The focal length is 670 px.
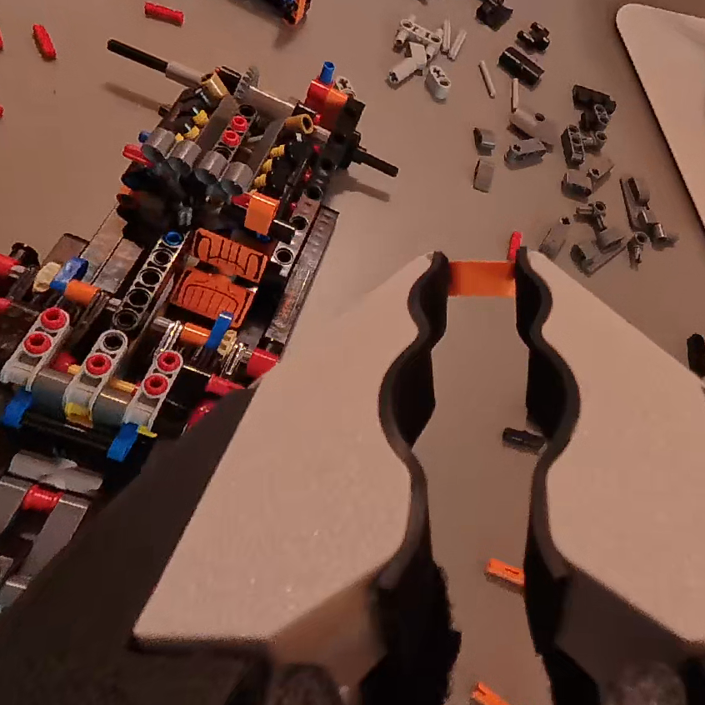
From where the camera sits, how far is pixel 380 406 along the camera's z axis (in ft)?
0.301

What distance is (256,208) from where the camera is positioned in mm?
225

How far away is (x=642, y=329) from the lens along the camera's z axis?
297 millimetres

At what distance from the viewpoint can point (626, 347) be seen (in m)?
0.095

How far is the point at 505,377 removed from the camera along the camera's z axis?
0.271 metres

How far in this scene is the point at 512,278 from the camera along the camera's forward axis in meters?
0.141

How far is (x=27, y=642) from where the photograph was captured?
0.233 ft
